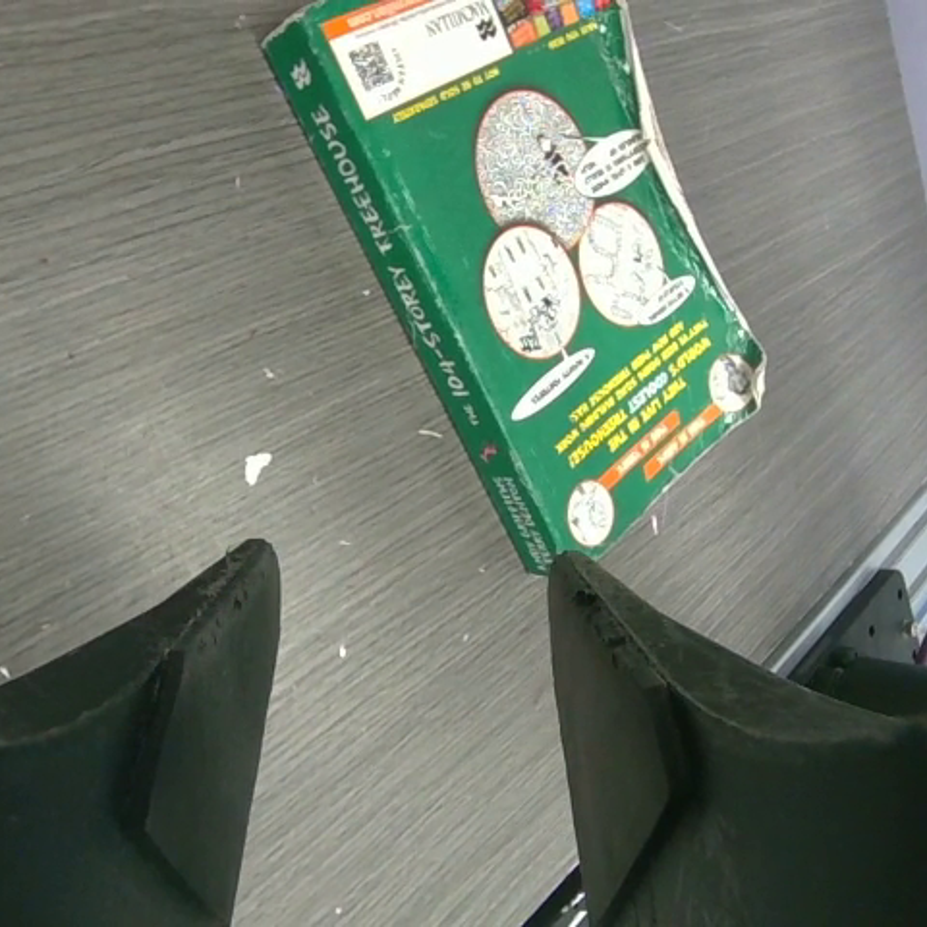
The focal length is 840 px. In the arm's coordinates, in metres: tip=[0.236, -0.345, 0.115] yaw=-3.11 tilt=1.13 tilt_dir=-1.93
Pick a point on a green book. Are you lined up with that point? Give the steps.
Green book: at (474, 105)
Where the gripper would land, going straight down: (187, 569)
Gap right in the image ~ 0.074 m
Gap up in the image ~ 0.146 m
Image right, in the arm's axes = (cos(yaw), sin(yaw)) = (cos(-3.11), sin(-3.11)) = (-1.000, -0.032)
Image up, in the arm's axes = (-sin(yaw), cos(yaw)) = (0.032, -1.000)
Move = gap right * image right + gap up * image up = 0.074 * (-1.000, -0.032) + 0.146 * (0.032, -1.000) = (-0.069, -0.148) m
Target = tip + move = (0.236, -0.345) + (-0.069, -0.148) = (0.167, -0.493) m
Distance to move = sqrt((-0.069)**2 + (-0.148)**2) = 0.163 m
Lined up (within 0.02 m)? 0.163 >= 0.02, so no
